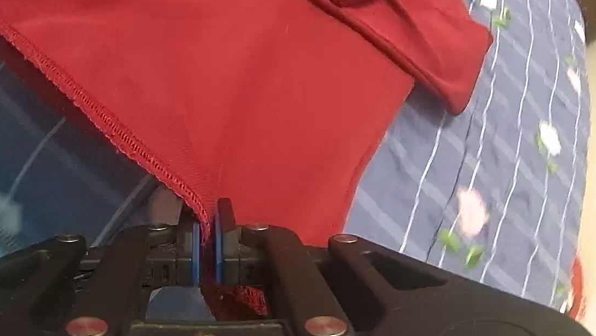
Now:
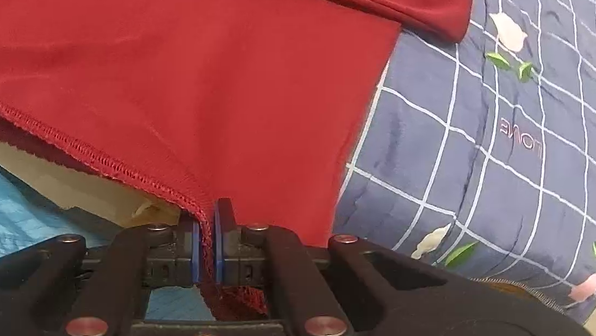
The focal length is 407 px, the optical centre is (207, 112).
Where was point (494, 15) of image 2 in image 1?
[461, 191]
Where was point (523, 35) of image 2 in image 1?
[485, 217]
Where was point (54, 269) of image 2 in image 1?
on the gripper
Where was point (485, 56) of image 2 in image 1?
[436, 237]
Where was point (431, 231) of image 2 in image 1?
out of view
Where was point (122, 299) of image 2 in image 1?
on the gripper
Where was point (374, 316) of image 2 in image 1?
on the gripper
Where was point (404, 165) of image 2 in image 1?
out of view
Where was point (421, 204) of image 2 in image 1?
out of view
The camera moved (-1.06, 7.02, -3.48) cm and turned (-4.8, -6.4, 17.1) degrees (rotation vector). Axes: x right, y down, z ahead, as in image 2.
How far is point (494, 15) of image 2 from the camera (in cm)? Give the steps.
Match in image 1: (461, 191)
Lens distortion: too large to triangulate
Depth by eye ~ 34.2 cm
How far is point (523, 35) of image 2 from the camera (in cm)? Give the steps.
Match in image 1: (485, 217)
Lens distortion: too large to triangulate
Depth by eye ~ 33.5 cm
